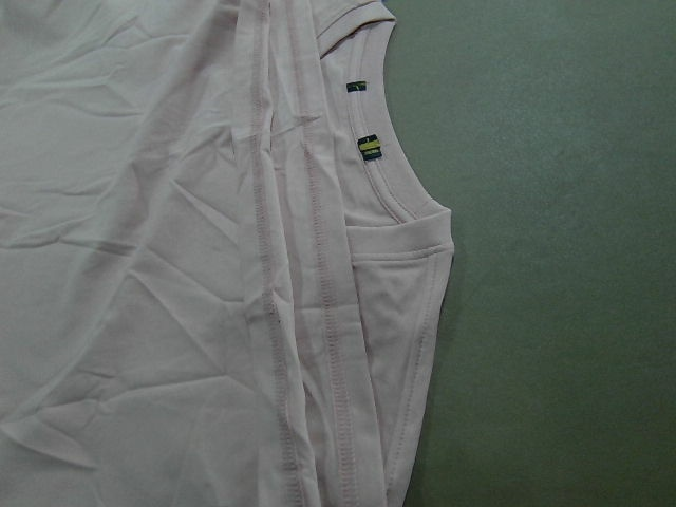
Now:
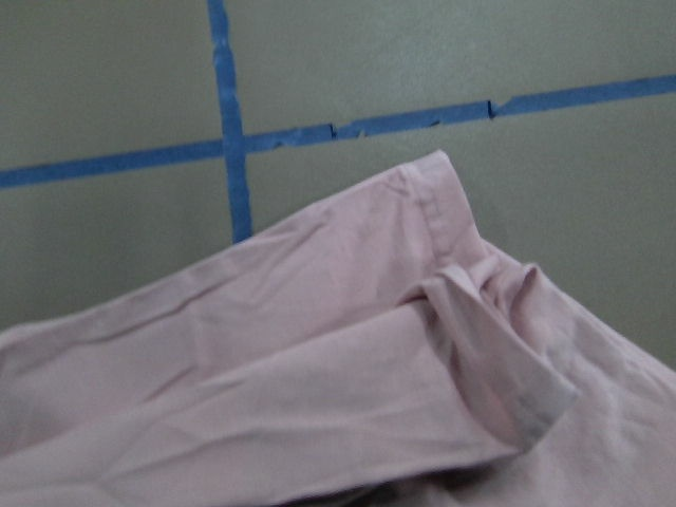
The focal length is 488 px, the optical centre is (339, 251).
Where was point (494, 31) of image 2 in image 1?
out of view
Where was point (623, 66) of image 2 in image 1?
out of view
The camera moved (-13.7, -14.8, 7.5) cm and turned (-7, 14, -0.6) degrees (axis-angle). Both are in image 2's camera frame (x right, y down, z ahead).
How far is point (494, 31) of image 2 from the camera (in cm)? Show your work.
In image 1: out of view, so can't triangulate
Depth by eye ≈ 25.5 cm
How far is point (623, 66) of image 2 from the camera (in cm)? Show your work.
In image 1: out of view, so can't triangulate
Depth by eye ≈ 24.8 cm
